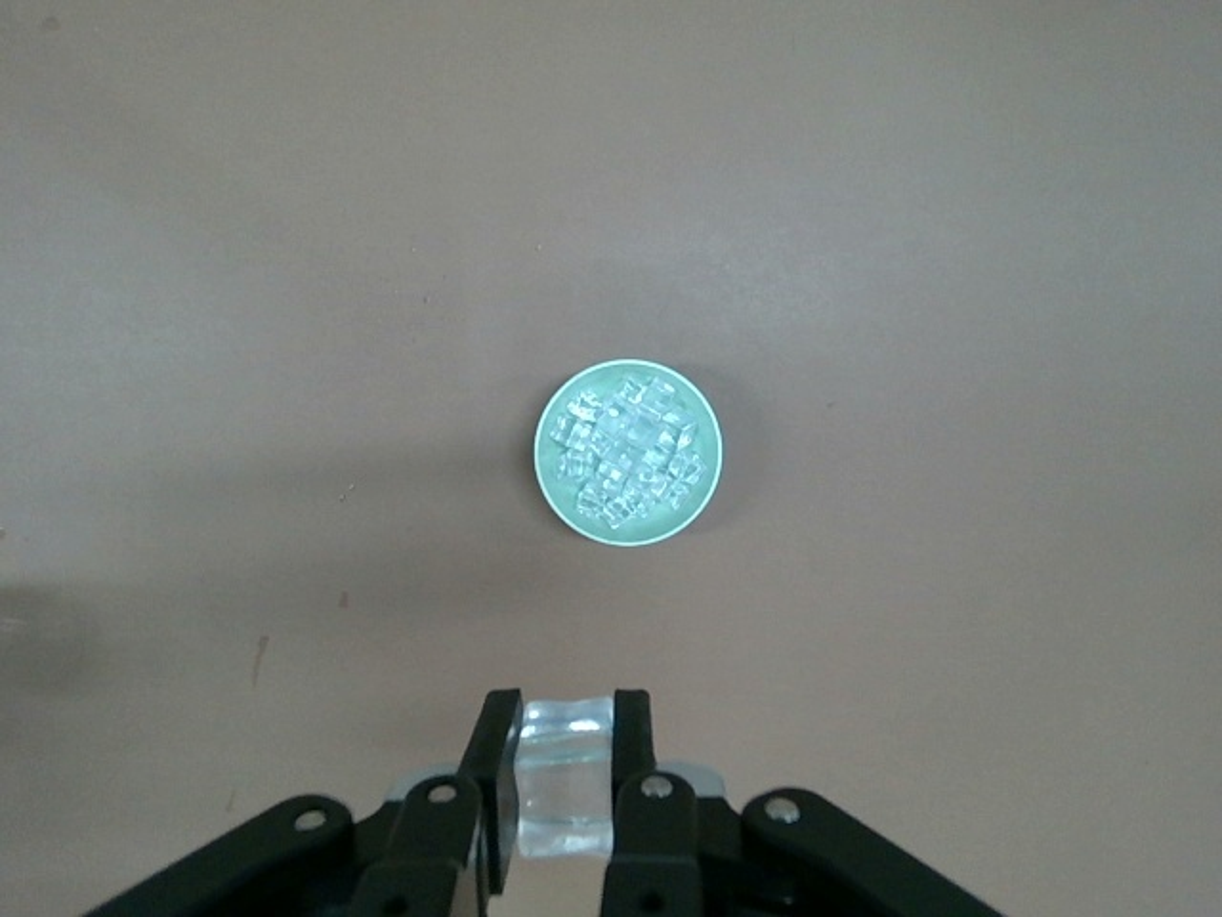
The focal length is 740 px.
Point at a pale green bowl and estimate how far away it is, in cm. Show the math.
Pixel: (541, 459)
Edge pixels: (533, 452), (722, 452)
Apparent size = 722 - 533 = 189 px
Actual size ≈ 13.7 cm
Distance from the camera = focal length × actual size / apparent size = 740 × 13.7 / 189 = 53.6 cm
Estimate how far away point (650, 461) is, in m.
0.555
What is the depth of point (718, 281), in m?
0.562
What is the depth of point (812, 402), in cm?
57.5
